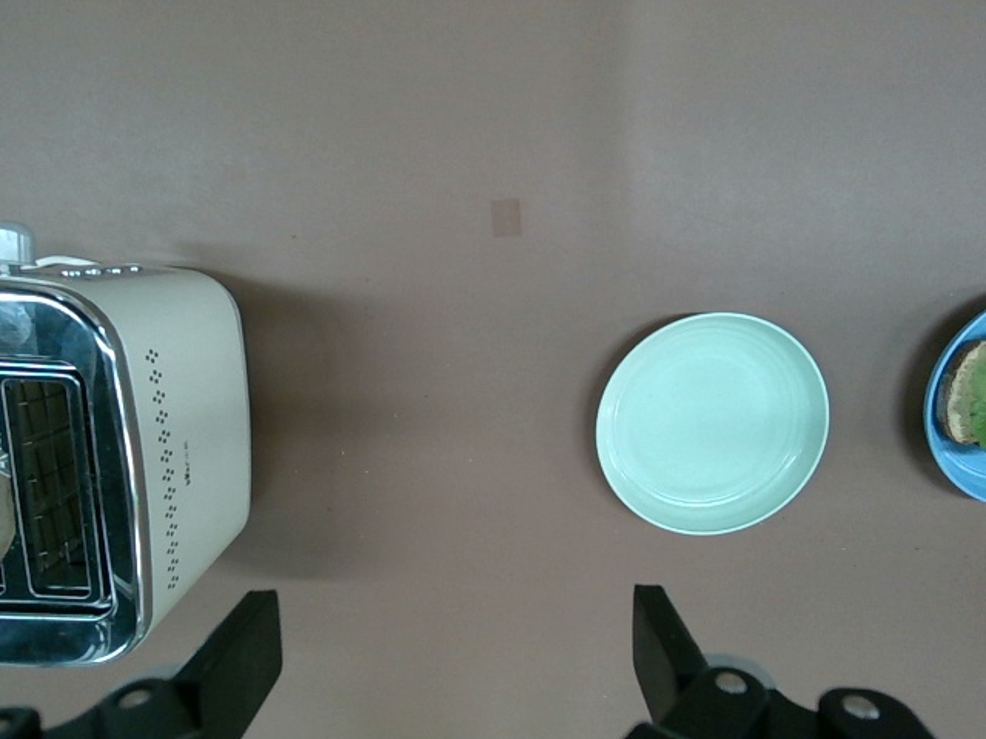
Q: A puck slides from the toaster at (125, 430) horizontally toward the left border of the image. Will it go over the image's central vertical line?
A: no
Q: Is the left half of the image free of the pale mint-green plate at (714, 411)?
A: yes
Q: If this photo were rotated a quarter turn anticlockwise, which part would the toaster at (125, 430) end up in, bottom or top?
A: bottom
